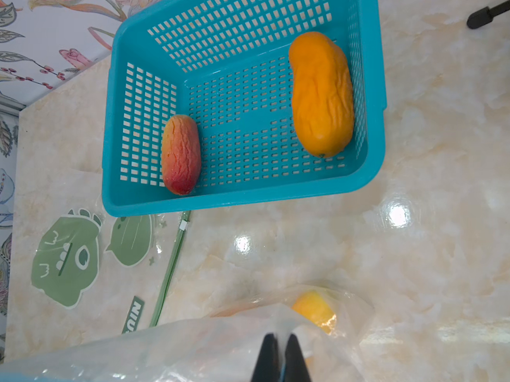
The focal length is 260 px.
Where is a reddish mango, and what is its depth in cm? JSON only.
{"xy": [179, 152], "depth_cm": 36.8}
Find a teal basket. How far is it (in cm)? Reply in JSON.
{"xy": [200, 60], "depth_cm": 40.9}
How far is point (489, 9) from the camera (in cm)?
27.1
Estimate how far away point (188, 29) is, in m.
0.363
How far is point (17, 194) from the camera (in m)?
0.631
